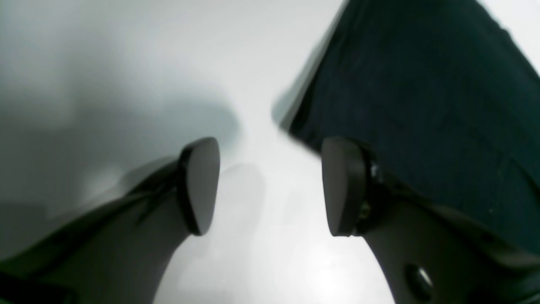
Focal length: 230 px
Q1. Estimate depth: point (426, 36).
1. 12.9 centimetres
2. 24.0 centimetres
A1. 2

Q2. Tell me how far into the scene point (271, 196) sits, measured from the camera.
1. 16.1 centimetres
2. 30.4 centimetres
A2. 1

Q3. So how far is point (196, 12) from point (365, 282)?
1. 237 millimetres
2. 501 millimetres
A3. 1

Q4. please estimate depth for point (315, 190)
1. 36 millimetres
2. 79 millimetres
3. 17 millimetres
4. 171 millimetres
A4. 4

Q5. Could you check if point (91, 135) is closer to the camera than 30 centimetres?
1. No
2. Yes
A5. 2

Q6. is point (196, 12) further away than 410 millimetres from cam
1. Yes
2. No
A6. 2

